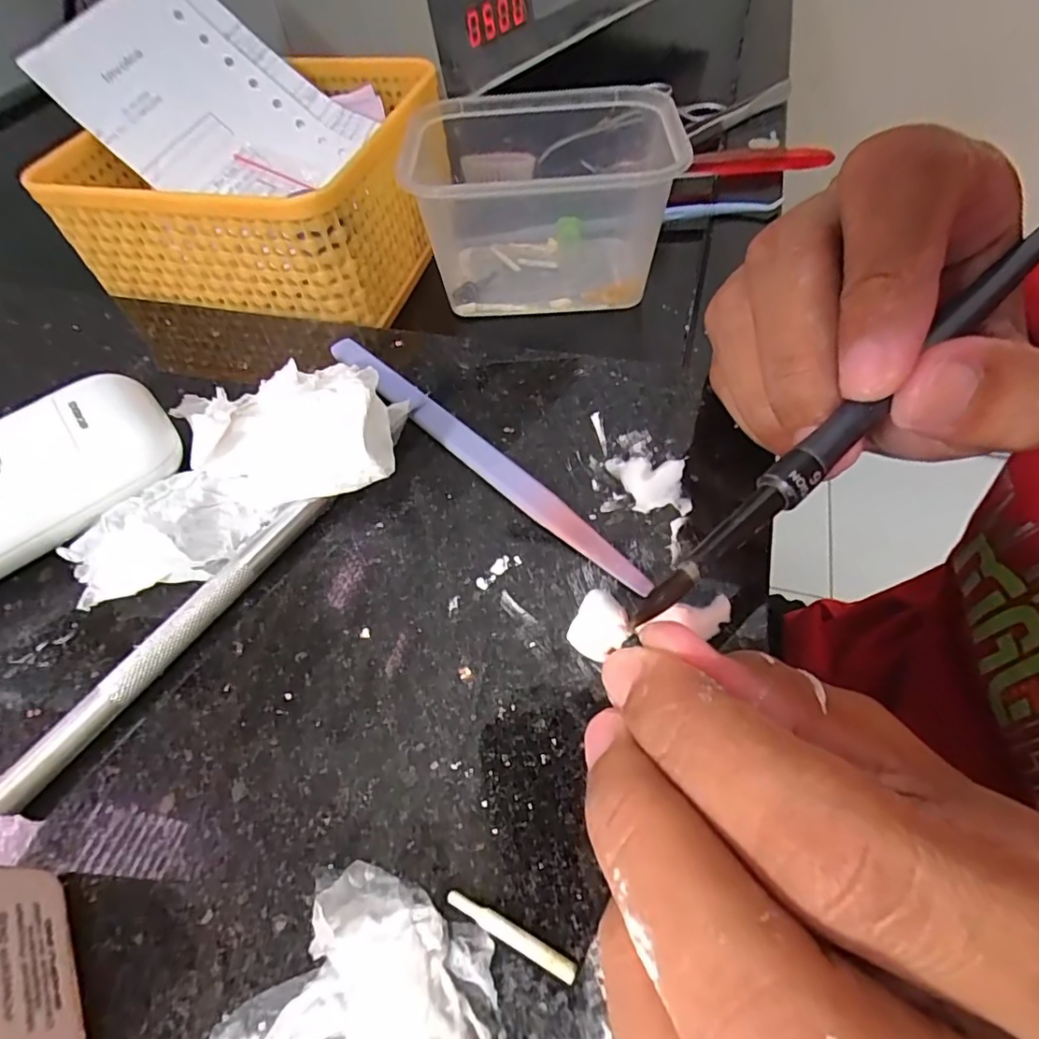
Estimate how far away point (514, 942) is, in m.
0.100
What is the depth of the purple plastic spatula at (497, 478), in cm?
17.1
